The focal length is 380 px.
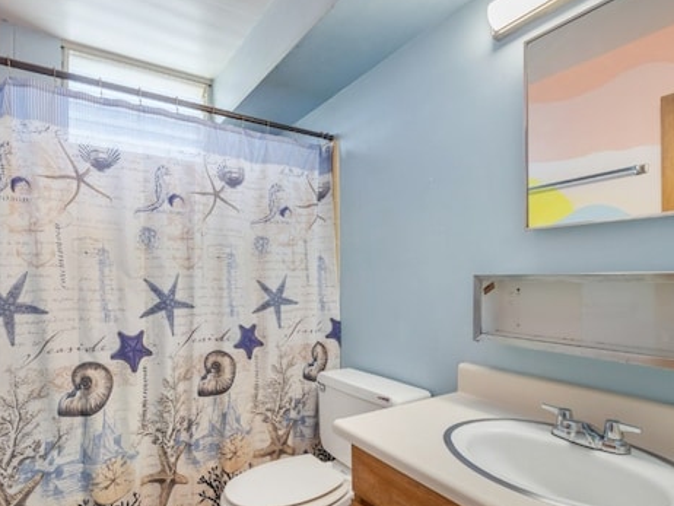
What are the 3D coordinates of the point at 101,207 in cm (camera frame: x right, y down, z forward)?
(-93, -17, 145)

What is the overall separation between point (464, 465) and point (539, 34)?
1.25 metres

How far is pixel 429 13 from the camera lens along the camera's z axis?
1.52 m

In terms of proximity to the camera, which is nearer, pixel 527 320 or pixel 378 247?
pixel 527 320

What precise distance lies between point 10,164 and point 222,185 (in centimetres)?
77

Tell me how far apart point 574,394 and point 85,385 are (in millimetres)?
1649

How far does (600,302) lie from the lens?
1.08 meters

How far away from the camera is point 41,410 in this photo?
1281 mm

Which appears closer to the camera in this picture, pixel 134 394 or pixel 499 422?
pixel 499 422

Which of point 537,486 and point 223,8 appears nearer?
point 537,486

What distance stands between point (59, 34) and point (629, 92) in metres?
2.59

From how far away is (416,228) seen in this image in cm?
163

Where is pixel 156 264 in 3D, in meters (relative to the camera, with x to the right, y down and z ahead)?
(-0.76, 0.05, 1.55)

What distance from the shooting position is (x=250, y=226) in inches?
71.4

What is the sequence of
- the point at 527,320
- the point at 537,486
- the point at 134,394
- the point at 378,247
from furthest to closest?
the point at 378,247 > the point at 134,394 > the point at 527,320 > the point at 537,486

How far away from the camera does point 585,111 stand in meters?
1.15

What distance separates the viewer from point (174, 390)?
155cm

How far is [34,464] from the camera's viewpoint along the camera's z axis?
1.26 meters

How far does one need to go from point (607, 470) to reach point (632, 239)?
1.87ft

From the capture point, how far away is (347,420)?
105cm

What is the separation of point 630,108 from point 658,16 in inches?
8.2

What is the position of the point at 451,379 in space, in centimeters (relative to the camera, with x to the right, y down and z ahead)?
(43, 48, 144)

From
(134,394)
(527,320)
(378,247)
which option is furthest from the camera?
(378,247)
